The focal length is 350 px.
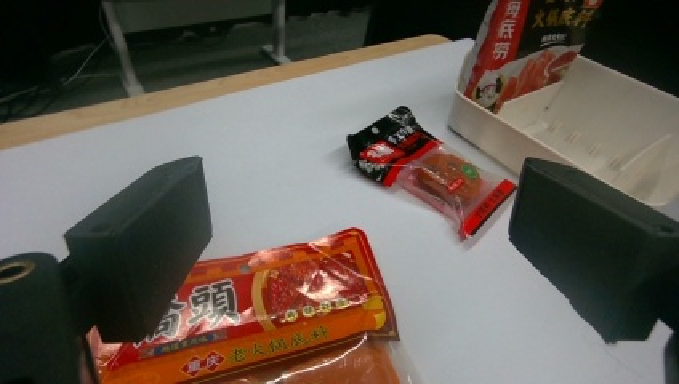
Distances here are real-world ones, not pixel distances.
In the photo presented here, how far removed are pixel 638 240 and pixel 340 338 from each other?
0.177 meters

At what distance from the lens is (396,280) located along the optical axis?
26.2 centimetres

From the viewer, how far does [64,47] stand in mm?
1638

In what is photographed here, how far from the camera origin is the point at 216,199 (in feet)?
0.978

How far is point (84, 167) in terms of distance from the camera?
11.99 inches

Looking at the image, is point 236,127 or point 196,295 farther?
point 236,127

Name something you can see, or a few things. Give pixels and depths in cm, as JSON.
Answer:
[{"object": "sachet", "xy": [428, 167], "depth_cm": 32.9}]

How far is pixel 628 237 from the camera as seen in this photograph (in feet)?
0.210

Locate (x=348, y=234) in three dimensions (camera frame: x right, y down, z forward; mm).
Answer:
(7, 32, 269)

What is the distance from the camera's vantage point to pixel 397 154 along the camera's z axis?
353mm

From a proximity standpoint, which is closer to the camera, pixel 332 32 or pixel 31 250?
pixel 31 250

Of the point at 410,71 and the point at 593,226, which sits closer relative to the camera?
the point at 593,226

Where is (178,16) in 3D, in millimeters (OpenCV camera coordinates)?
(-729, -798, 1565)

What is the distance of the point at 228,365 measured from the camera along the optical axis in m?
0.192

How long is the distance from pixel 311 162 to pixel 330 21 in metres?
2.428

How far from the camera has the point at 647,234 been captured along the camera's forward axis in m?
0.061

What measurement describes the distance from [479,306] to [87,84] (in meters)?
1.887

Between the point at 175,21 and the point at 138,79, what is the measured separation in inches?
12.25
